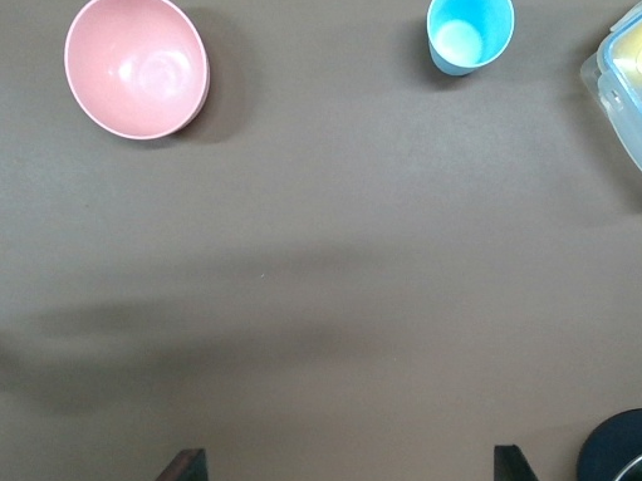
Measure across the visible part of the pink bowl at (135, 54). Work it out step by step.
True span ≈ 13.0 cm
Opposite edges: (68, 80), (202, 47)
Apparent span = √((202 - 68)² + (80 - 47)²) = 138 px
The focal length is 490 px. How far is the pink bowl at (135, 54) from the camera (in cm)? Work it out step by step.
Depth = focal length × true span / apparent span = 490 × 13.0 / 138 = 46.2 cm
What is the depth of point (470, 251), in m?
0.54
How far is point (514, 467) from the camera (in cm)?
13.1
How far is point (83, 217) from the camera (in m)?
0.53
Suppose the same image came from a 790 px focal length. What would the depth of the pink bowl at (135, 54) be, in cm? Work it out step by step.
Depth = focal length × true span / apparent span = 790 × 13.0 / 138 = 74.4 cm
